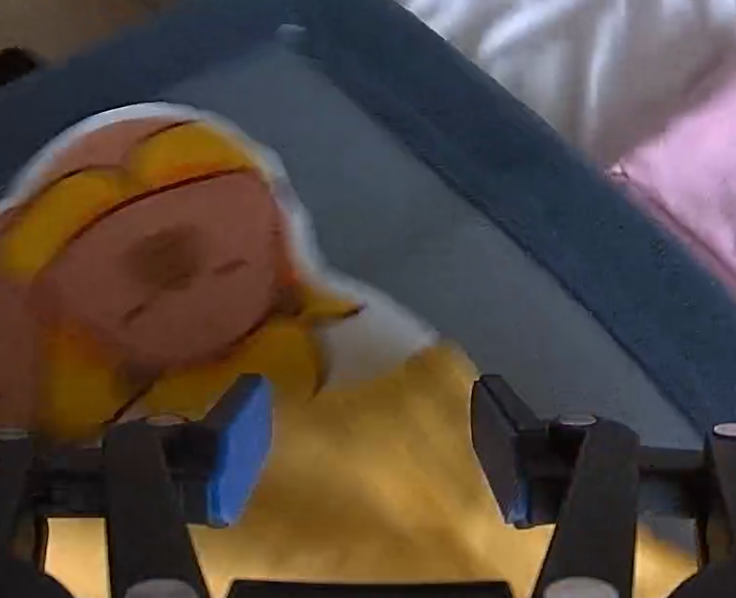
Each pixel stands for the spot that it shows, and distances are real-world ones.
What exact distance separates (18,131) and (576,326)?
0.239m

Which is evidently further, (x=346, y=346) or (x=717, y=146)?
(x=717, y=146)

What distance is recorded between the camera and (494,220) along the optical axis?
0.266 meters

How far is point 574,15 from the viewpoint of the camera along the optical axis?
0.378m

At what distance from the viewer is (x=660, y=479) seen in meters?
0.084

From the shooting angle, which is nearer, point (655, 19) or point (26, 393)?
point (26, 393)

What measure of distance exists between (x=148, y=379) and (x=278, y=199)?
0.083 m

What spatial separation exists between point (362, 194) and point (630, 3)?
0.843 feet

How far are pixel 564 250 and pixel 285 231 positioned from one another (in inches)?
4.09

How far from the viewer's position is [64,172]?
260 mm

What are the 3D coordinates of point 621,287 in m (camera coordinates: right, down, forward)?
(0.095, -0.003, 0.254)

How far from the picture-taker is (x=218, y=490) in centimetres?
9.4

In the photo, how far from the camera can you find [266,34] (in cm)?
30.9

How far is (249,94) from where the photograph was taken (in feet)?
0.950

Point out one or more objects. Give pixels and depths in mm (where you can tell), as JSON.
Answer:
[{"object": "mat", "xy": [145, 257], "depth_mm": 245}, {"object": "yellow shirt", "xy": [375, 458]}]

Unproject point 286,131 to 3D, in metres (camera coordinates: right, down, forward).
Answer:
(-0.033, -0.068, 0.281)

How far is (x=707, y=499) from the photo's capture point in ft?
0.252
